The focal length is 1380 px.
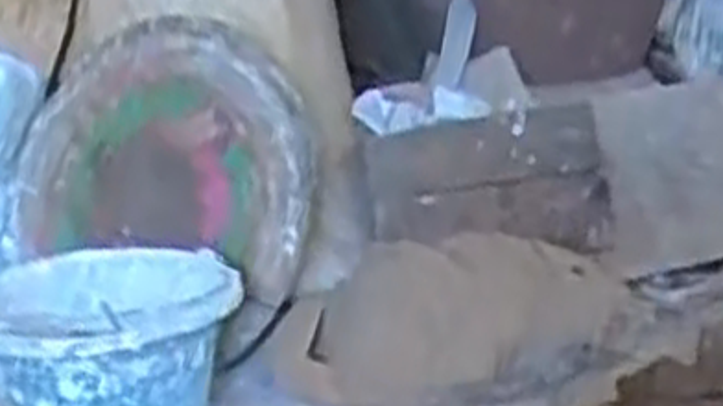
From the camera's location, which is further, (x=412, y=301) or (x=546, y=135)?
(x=546, y=135)

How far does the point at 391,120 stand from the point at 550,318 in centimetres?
38.0

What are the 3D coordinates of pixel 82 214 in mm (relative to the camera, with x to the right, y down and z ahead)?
(-302, 13, 1507)

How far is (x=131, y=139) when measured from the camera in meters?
1.468

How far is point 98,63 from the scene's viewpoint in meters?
1.519

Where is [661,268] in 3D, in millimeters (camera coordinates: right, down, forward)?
(352, 77, 1611)

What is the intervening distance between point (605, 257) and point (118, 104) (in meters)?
0.573

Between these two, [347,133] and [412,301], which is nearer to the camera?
[412,301]

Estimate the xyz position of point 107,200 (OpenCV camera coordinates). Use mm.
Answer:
(-272, -2, 1494)

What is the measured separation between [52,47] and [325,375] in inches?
29.73

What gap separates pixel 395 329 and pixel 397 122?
1.339 ft

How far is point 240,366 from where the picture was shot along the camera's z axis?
1435mm

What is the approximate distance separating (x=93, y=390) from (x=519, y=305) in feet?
1.446

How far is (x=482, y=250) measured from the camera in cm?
140.6

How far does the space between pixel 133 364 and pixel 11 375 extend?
11.3cm

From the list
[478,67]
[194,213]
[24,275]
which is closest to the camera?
[24,275]

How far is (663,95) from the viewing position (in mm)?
1804

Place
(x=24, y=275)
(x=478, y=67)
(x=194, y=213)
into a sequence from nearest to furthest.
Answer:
(x=24, y=275), (x=194, y=213), (x=478, y=67)

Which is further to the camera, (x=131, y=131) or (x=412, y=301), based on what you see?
(x=131, y=131)

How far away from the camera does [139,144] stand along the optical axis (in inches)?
57.61

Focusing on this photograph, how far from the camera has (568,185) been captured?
1.570 metres

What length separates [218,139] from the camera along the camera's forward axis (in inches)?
56.33

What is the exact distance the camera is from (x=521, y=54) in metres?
1.865
